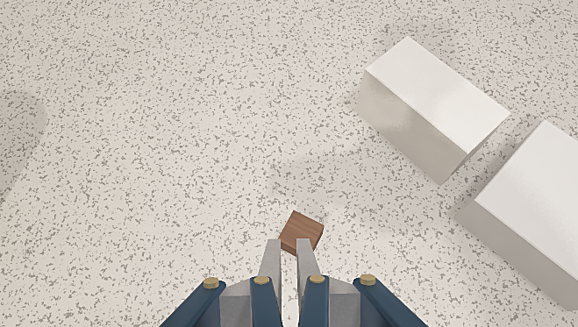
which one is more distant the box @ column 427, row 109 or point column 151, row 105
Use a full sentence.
Of the two, the box @ column 427, row 109 and point column 151, row 105, the farther is point column 151, row 105.
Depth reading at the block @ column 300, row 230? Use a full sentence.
From where the picture was taken, the block @ column 300, row 230 is about 27.2 centimeters away.
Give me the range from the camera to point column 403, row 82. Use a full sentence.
From the lens, point column 403, row 82 is about 27.9 centimeters away.
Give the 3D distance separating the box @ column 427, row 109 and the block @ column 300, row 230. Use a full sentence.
The straight-line distance between the box @ column 427, row 109 and the block @ column 300, row 230 is 11.5 centimeters.
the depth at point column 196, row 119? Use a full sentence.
Relative to the camera, point column 196, row 119 sits at a depth of 33.7 centimeters.
